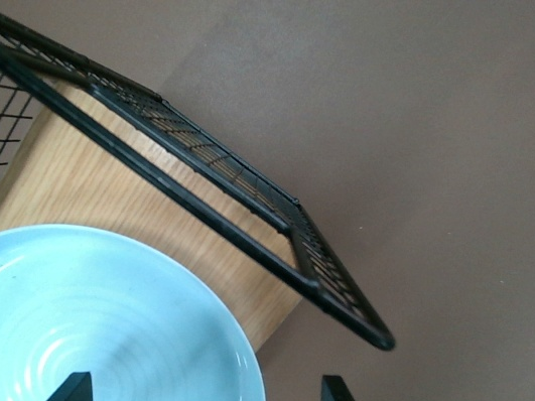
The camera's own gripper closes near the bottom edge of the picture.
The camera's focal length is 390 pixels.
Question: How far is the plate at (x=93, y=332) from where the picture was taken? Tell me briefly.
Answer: Looks like 19.7cm.

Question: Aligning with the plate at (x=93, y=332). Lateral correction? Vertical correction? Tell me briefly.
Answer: Move 6.1cm to the left and 1.0cm up.

